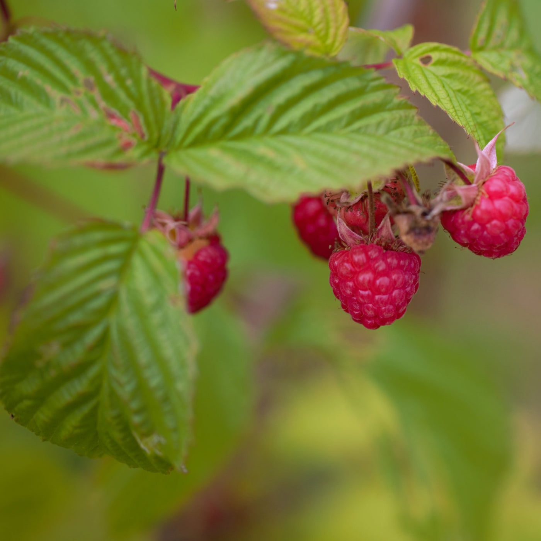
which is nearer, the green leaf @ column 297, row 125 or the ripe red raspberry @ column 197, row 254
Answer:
Of the ripe red raspberry @ column 197, row 254 and the green leaf @ column 297, row 125, the one nearer the lens is the green leaf.
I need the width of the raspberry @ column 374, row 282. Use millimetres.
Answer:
The true width of the raspberry @ column 374, row 282 is 18 millimetres.
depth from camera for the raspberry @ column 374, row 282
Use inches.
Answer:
Seen from the camera, the raspberry @ column 374, row 282 lies at a depth of 6.6 inches.
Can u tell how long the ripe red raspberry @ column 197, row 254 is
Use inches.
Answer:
Lengthwise, the ripe red raspberry @ column 197, row 254 comes in at around 0.8 inches.
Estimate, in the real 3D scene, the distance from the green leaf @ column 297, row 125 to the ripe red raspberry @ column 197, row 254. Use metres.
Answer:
The distance of the green leaf @ column 297, row 125 from the ripe red raspberry @ column 197, row 254 is about 0.044 metres.
